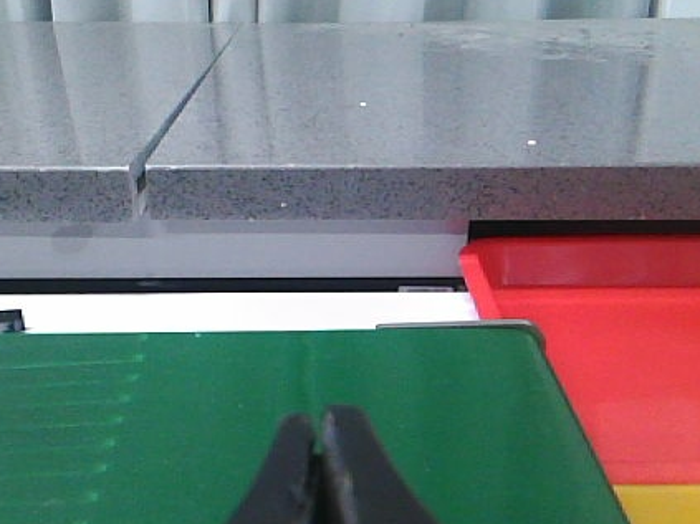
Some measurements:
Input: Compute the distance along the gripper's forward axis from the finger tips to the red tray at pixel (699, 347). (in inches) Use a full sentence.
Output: In the pointing direction, the distance still to close between the jaws and the red tray at pixel (699, 347) is 13.1 inches.
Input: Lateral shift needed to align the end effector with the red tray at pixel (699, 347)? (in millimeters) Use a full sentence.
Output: Relative to the jaws, the side-to-side position of the red tray at pixel (699, 347) is 228 millimeters right.
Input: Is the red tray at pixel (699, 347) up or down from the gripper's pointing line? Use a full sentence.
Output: In gripper coordinates, the vertical direction toward the red tray at pixel (699, 347) is down.
